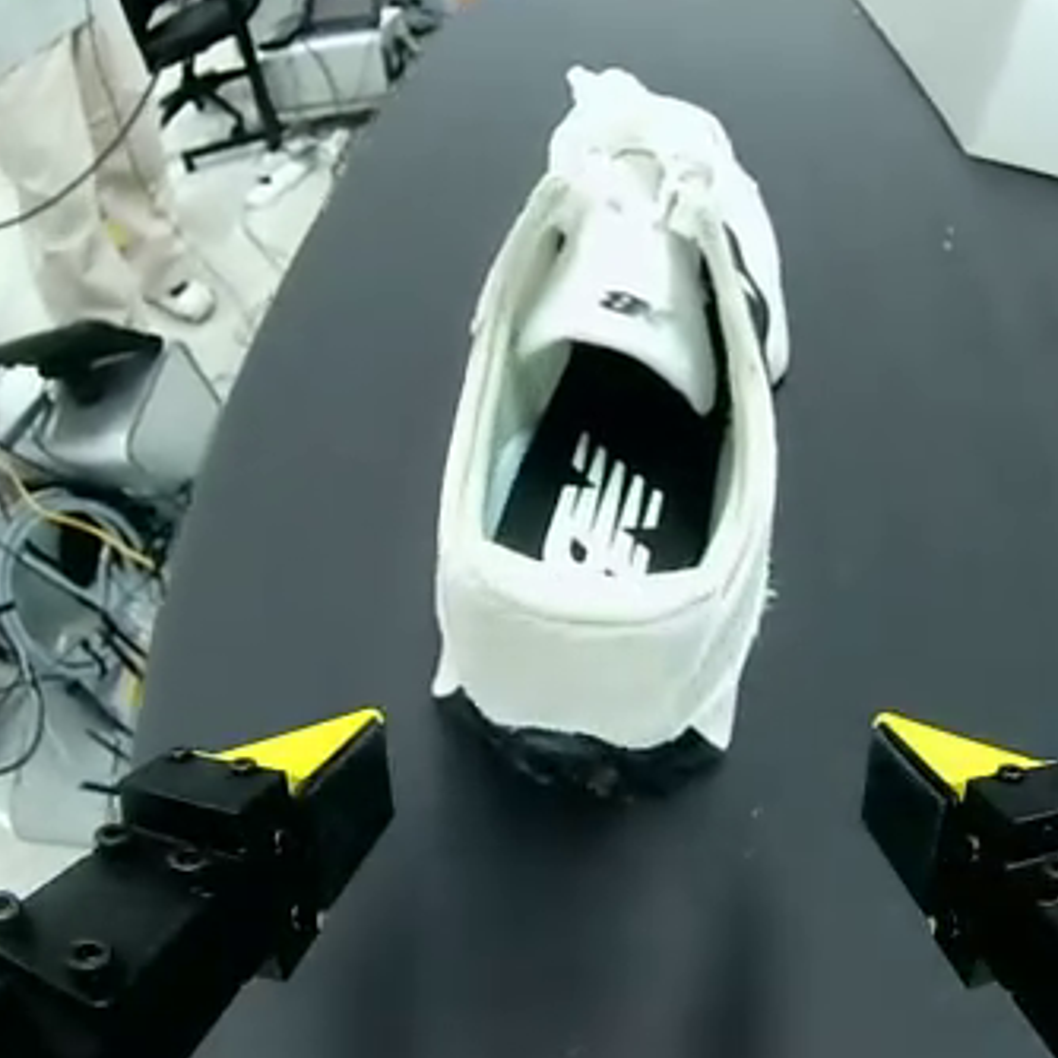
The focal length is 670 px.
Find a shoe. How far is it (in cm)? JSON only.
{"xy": [603, 432], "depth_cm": 21.0}
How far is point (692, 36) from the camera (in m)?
0.450
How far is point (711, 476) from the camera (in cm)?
20.5
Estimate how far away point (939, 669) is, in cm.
21.1
